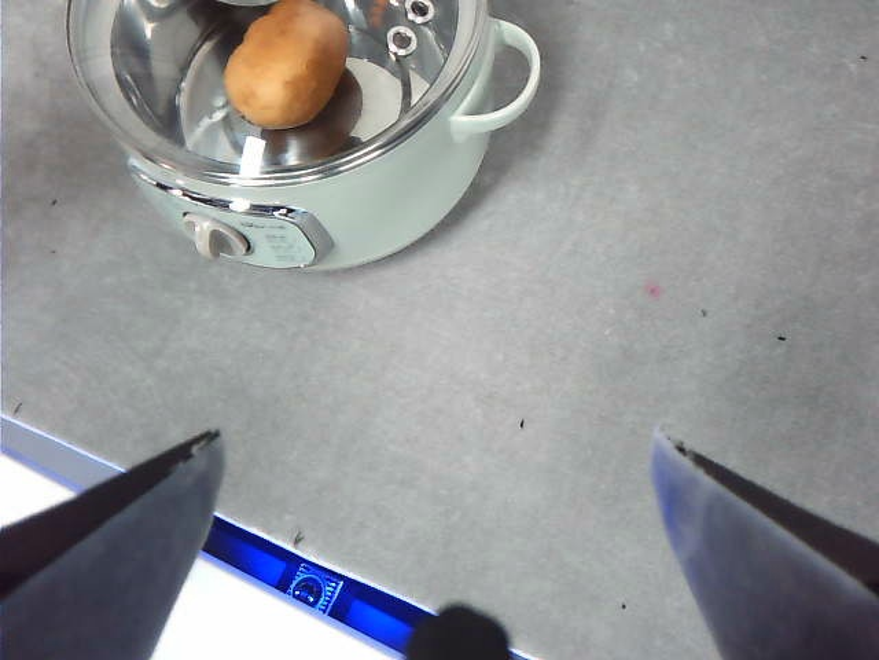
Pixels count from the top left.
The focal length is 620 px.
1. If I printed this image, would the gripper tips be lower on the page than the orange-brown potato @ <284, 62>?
yes
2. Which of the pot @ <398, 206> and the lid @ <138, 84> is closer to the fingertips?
the pot
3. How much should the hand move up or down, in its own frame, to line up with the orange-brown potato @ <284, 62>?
9cm up
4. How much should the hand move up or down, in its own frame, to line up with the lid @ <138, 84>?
7cm up
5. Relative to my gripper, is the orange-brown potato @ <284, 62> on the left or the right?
left
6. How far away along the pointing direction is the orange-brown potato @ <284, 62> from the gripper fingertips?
30cm
